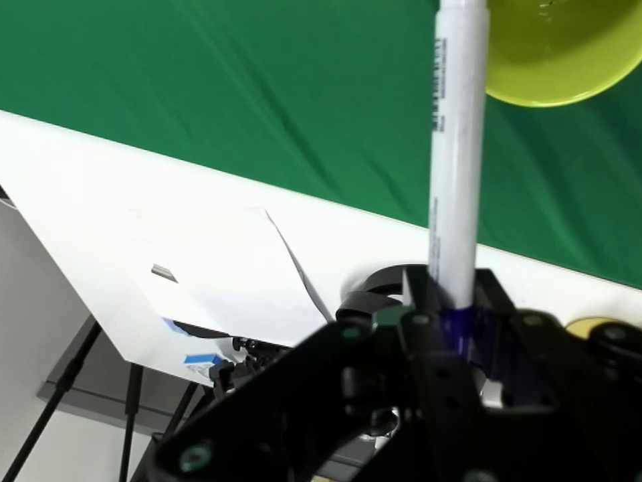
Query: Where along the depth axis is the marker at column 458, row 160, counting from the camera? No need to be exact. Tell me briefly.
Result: 14 centimetres, roughly.
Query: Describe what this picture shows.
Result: A black robotic gripper holds a white marker over a white table partly covered by a green cloth, with part of a yellow-green bowl at the top right.
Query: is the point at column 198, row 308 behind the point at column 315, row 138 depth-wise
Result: Yes.
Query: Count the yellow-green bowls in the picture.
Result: There is one yellow-green bowl, partly in view.
